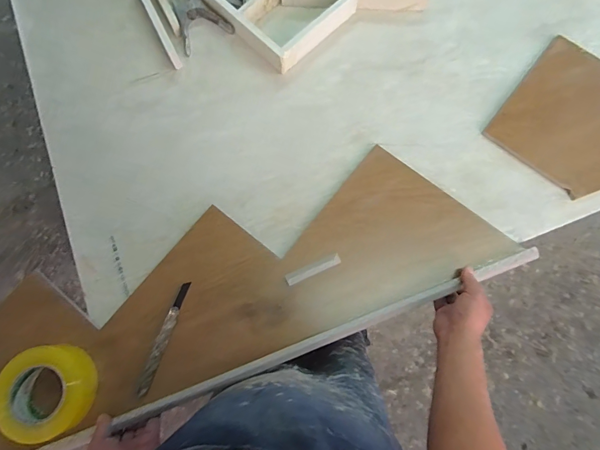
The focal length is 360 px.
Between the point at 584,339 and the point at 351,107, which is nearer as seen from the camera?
the point at 351,107

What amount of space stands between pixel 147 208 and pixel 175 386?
0.31 metres

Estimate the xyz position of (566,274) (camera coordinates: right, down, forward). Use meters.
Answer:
(1.159, 0.213, 1.571)

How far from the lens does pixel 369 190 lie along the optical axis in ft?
2.21

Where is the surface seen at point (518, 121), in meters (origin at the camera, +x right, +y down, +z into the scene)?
(0.418, -0.199, 0.692)

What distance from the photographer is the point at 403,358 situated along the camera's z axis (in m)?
1.46

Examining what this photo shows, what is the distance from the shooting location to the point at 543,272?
4.842 feet

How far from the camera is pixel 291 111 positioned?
0.69 meters

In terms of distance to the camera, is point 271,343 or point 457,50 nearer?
point 271,343

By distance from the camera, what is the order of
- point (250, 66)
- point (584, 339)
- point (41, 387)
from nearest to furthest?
point (41, 387), point (250, 66), point (584, 339)

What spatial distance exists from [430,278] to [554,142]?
0.37 metres

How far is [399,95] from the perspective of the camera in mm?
700

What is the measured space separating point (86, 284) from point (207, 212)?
24.0 cm

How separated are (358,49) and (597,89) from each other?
0.48m

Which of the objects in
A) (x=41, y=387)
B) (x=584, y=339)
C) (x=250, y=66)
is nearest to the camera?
(x=41, y=387)

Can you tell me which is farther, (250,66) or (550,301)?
(550,301)

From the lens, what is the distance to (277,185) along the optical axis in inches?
26.24

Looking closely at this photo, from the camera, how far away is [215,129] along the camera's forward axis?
0.69 m

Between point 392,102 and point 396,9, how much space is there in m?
0.22

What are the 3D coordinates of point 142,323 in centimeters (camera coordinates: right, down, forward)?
(-26.2, 16.4, 59.9)

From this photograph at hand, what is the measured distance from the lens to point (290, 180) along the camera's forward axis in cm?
66.7

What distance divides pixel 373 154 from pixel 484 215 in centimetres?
23.2

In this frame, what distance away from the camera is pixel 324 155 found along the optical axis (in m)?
0.67
